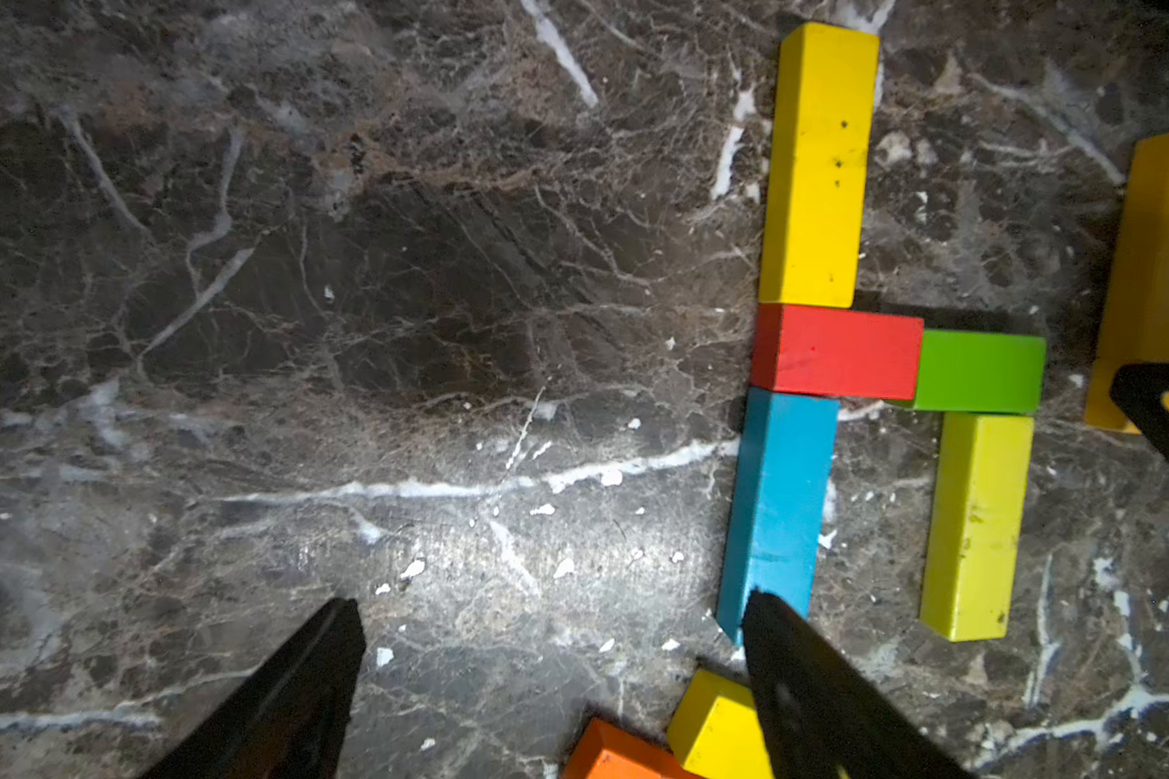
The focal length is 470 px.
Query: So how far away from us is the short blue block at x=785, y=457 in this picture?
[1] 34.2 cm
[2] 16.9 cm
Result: [2] 16.9 cm
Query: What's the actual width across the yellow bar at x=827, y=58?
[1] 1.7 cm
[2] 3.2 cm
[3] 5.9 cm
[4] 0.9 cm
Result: [2] 3.2 cm
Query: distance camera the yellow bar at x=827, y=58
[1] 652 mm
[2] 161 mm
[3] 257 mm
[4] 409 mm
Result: [2] 161 mm
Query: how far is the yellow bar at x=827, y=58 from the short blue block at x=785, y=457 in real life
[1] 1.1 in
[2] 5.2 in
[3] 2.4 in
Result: [2] 5.2 in
